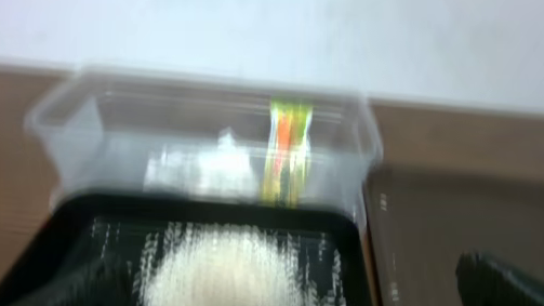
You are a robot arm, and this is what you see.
Distance of the black tray at (102, 223) from the lens? [mm] Reply in plain English. Answer: The black tray at (102, 223) lies at roughly 346 mm from the camera.
Must the jaws be moved left so they line up with the black tray at (102, 223)? Yes or no? Answer: Yes
